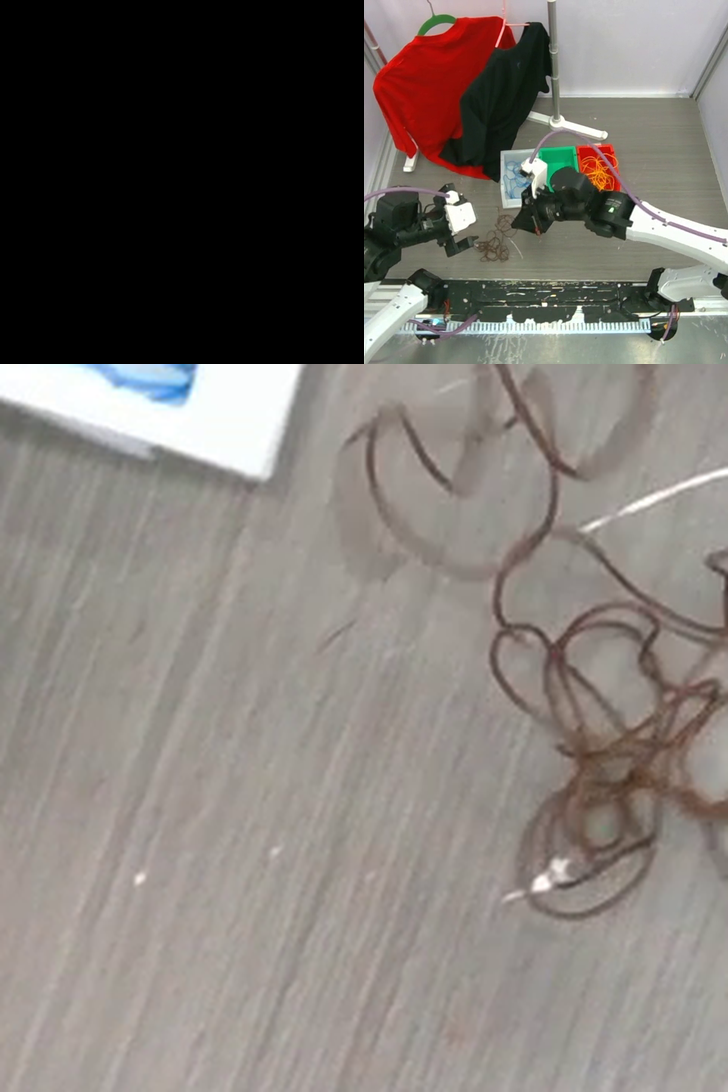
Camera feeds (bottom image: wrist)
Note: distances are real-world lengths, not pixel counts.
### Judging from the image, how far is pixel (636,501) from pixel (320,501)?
94 mm

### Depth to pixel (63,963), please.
423 mm

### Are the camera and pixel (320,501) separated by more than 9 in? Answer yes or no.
yes

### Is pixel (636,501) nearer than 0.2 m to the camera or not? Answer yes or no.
no

